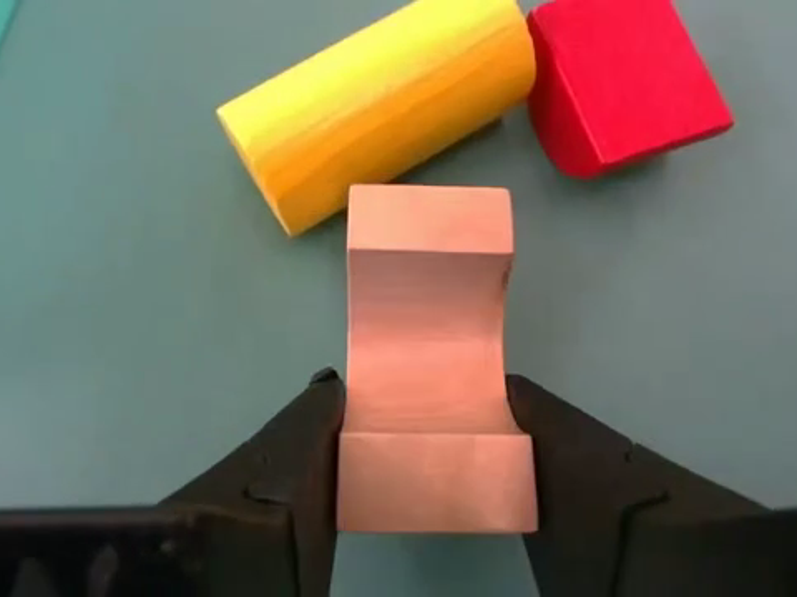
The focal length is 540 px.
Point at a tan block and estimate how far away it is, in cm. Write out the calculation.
Pixel: (432, 359)
Opposite edges: (437, 186), (437, 533)
Apparent size = 533 − 186 = 347 px
True size ≈ 5.8 cm
Depth = focal length × true size ÷ apparent size = 540 × 5.8 ÷ 347 = 9.0 cm
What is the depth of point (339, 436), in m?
0.09
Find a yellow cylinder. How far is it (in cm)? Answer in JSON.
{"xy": [379, 111], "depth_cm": 10.2}
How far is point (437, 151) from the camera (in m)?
0.12
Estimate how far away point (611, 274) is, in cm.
12.1
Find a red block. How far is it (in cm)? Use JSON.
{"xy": [626, 87], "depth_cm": 10.9}
